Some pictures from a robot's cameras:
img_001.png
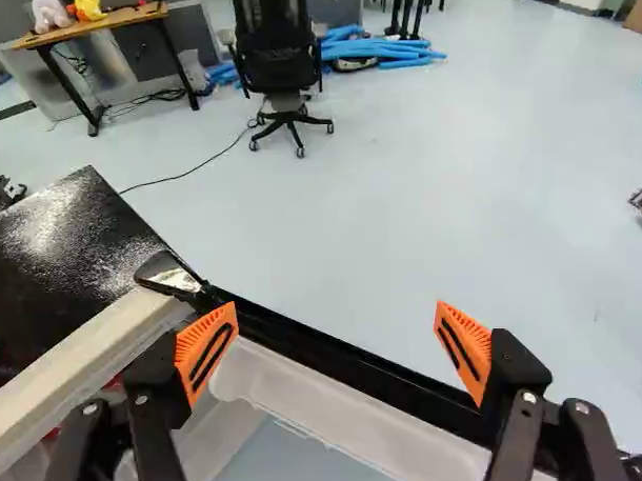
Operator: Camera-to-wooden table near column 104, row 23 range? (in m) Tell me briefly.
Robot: Estimated at 1.8 m.
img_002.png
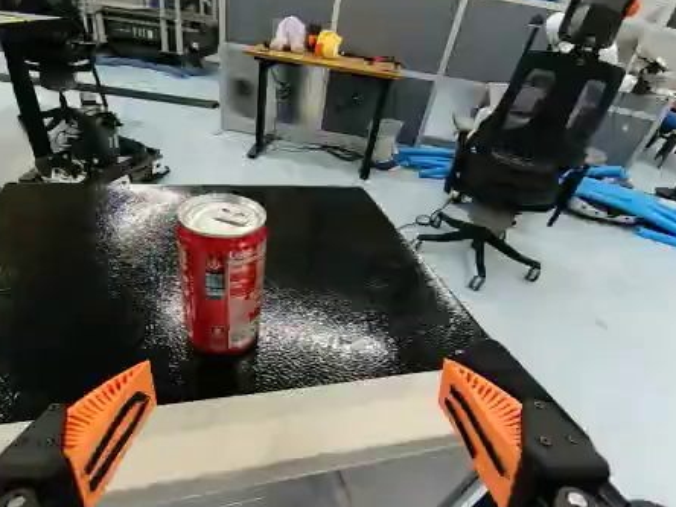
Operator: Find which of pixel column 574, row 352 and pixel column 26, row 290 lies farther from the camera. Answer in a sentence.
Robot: That's pixel column 574, row 352.
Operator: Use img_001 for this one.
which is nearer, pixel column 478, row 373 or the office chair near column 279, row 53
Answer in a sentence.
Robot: It looks like pixel column 478, row 373 is nearer.
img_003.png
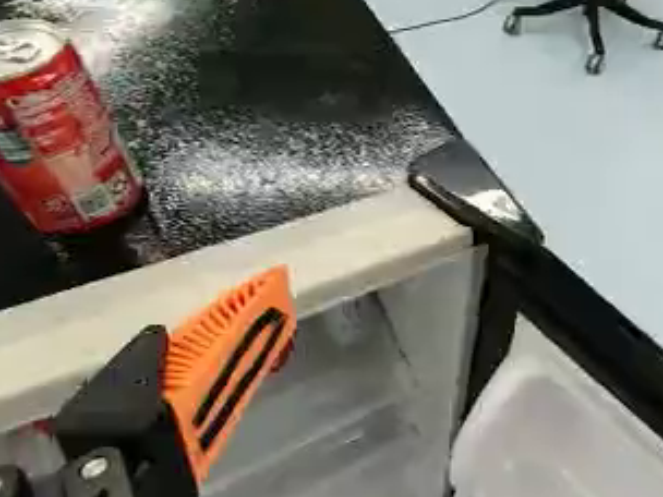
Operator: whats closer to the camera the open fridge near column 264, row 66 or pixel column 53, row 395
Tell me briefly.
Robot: Pixel column 53, row 395, I think.
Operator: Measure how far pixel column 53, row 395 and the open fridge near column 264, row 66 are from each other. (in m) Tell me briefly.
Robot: About 0.3 m.
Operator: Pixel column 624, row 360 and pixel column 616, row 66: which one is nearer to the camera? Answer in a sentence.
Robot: Pixel column 624, row 360 is nearer.
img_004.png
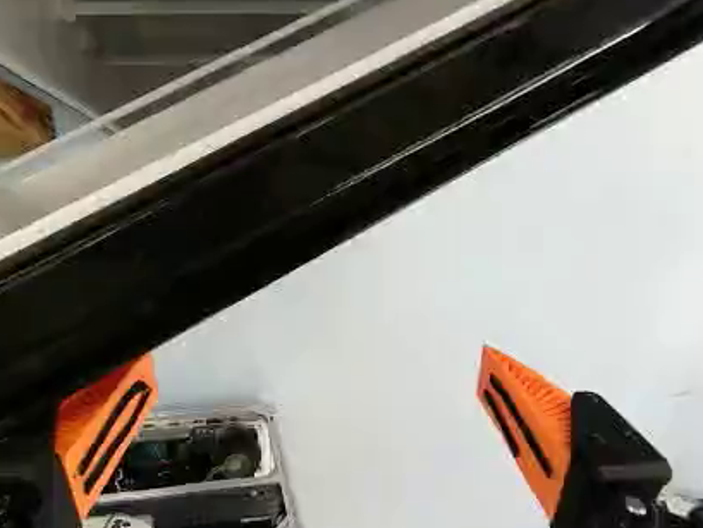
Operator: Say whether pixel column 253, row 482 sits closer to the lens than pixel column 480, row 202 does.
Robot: yes
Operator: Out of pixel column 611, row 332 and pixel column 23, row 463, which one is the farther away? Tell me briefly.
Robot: Probably pixel column 611, row 332.
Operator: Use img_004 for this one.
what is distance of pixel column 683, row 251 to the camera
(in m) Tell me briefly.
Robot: Maybe 1.2 m.
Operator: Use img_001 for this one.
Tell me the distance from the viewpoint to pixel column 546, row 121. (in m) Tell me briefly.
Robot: 1.9 m from the camera.
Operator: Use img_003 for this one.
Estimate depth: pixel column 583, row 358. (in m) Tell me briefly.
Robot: 0.3 m, roughly.
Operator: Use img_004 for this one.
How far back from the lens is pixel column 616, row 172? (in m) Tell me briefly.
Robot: About 1.1 m from the camera.
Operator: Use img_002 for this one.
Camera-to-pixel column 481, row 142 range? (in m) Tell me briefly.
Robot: Depth: 1.8 m.
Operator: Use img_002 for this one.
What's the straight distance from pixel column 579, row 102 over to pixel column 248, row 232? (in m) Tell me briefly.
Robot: Somewhere around 1.7 m.
